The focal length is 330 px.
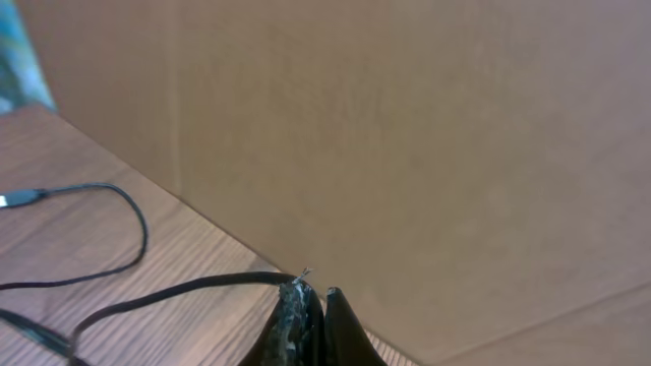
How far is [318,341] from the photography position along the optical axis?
7.0 cm

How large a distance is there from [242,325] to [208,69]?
26.9 cm

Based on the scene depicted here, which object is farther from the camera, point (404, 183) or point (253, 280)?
point (253, 280)

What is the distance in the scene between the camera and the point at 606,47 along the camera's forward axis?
15.4cm

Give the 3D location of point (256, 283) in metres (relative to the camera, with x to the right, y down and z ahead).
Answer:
(-0.080, 0.124, 0.399)

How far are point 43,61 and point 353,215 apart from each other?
16.18 inches

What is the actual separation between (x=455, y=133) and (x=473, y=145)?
0.014 m

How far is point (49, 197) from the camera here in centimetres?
38.6

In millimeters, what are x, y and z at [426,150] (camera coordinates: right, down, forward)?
(72, -21, 228)

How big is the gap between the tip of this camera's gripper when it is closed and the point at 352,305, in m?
0.329

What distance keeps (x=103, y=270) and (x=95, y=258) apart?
0.018 metres

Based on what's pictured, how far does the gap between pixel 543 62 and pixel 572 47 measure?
0.013 m

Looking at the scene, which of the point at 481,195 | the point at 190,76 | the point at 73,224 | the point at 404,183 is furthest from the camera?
the point at 73,224

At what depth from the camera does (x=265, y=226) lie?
378 millimetres

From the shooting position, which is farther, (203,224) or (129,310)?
(203,224)

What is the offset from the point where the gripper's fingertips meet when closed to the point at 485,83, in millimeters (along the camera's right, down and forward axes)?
(93, -90, 92)

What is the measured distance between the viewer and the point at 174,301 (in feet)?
1.178

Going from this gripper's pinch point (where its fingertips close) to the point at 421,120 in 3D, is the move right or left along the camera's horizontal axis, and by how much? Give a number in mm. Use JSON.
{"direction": "right", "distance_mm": 65}

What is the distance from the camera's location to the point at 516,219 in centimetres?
22.9

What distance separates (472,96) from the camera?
193 mm

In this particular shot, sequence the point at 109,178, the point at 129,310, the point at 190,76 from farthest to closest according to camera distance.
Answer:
the point at 109,178, the point at 129,310, the point at 190,76

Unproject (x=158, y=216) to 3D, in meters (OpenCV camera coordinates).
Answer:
(-0.207, 0.044, 0.414)

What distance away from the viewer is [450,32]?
0.587 ft

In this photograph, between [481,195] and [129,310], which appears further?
[129,310]

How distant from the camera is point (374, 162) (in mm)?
253

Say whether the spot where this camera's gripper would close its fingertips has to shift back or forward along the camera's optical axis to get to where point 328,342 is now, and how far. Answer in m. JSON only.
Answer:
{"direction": "back", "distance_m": 0.027}

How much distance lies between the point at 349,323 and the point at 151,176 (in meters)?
0.436
